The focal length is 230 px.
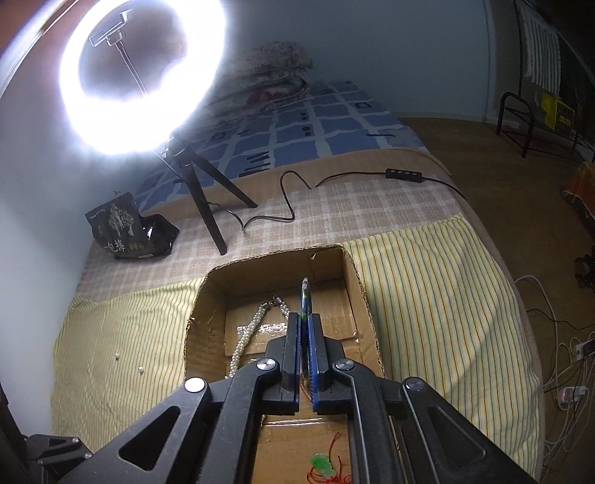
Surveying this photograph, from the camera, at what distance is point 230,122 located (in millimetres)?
894

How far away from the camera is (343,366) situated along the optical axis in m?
0.076

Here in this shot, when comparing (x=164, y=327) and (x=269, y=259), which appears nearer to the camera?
(x=269, y=259)

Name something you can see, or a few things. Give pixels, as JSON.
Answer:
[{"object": "green pendant", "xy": [322, 465]}, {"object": "ring light", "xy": [143, 75]}]

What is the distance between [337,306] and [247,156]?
1.738 ft

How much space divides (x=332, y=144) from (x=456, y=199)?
1.131 ft

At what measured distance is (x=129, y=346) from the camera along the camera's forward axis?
0.290 metres

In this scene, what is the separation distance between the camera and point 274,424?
0.627ft

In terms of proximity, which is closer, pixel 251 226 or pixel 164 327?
pixel 164 327

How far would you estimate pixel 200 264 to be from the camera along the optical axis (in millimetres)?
360

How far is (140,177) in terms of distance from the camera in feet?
2.518

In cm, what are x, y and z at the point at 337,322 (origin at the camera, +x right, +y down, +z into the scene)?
(4.2, 7.1, 24.4)

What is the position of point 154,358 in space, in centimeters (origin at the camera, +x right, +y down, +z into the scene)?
(-21.6, 14.8, 26.9)

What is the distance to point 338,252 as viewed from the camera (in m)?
0.239

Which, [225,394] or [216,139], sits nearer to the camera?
[225,394]

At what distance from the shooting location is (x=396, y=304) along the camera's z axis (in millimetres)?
244

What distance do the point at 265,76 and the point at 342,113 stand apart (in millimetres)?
395

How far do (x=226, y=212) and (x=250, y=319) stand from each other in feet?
0.821
